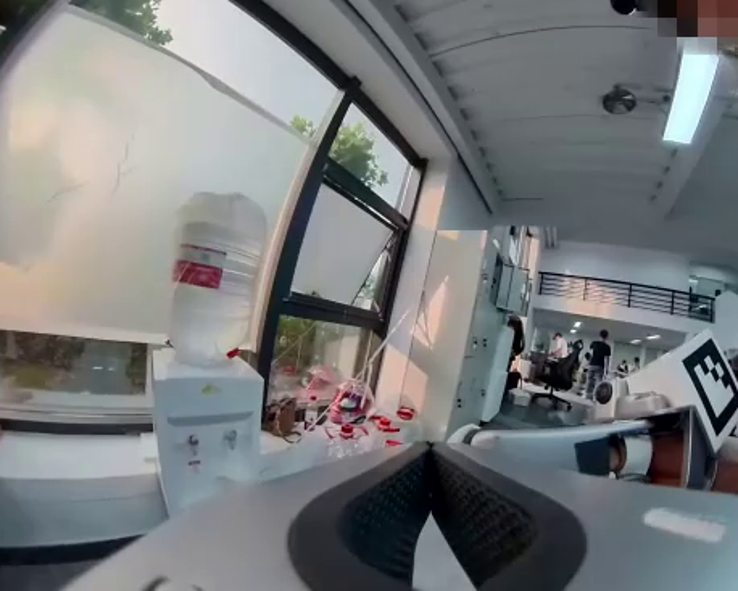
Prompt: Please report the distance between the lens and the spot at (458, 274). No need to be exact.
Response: Approximately 1.61 m.

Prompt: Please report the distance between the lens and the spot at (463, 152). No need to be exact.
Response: Approximately 1.99 m.

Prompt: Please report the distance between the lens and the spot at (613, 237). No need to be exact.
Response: Approximately 2.23 m.

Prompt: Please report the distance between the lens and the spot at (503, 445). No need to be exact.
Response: Approximately 0.10 m.

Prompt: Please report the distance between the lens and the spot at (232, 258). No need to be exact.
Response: Approximately 0.64 m.

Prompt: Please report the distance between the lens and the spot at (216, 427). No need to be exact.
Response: Approximately 0.60 m.

